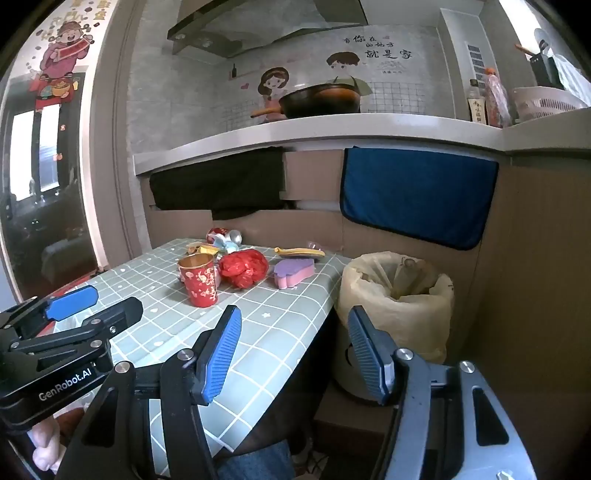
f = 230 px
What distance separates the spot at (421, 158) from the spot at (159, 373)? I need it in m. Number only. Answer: 0.54
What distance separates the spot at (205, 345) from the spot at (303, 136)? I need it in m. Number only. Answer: 0.51
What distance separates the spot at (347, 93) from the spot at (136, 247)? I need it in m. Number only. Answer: 1.11
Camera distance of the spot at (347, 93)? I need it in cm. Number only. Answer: 61
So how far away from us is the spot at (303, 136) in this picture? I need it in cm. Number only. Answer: 49
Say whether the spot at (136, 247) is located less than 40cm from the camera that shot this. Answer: No
